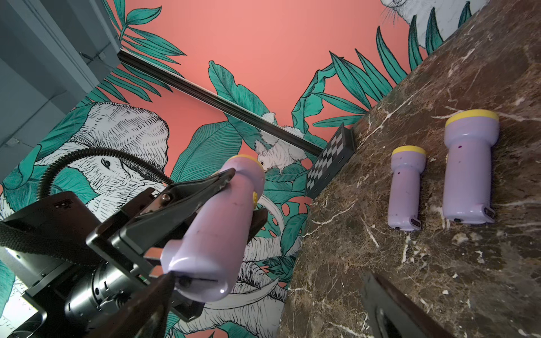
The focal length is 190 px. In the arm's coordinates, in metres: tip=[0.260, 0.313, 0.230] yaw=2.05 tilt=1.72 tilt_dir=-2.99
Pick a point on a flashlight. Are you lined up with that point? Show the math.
Flashlight: pixel (211, 234)
Where the gripper would land if lowered vertically: (269, 281)
Error right in the image ≈ 0.005 m (measured in the arm's xy plane; from this camera angle, the point appears left of the landing spot)
Error up in the image ≈ 0.009 m
Image right, in the arm's axes = (cos(yaw), sin(yaw)) = (cos(2.05), sin(2.05)) = (-0.461, 0.887)
Image up, in the arm's axes = (-sin(yaw), cos(yaw)) = (-0.887, -0.461)
Move = error right × image right + error up × image up = 0.005 × (-0.461, 0.887) + 0.009 × (-0.887, -0.461) = (-0.010, 0.000) m
Target = tip + move = (0.260, 0.313) + (-0.010, 0.000) = (0.250, 0.313) m
Length of the move = √((-0.010)² + 0.000²) = 0.010 m
Lined up (within 0.02 m)? 0.010 < 0.02, so yes
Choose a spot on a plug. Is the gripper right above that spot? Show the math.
Plug: pixel (153, 257)
Where the gripper would land if lowered vertically: (269, 281)
Error right in the image ≈ -0.042 m
Error up in the image ≈ 0.036 m
Image right, in the arm's axes = (cos(yaw), sin(yaw)) = (cos(2.05), sin(2.05)) = (-0.461, 0.887)
Image up, in the arm's axes = (-sin(yaw), cos(yaw)) = (-0.887, -0.461)
Move = error right × image right + error up × image up = -0.042 × (-0.461, 0.887) + 0.036 × (-0.887, -0.461) = (-0.013, -0.054) m
Target = tip + move = (0.260, 0.313) + (-0.013, -0.054) = (0.247, 0.259) m
Length of the move = √((-0.013)² + (-0.054)²) = 0.056 m
Lined up (within 0.02 m)? 0.056 ≥ 0.02, so no
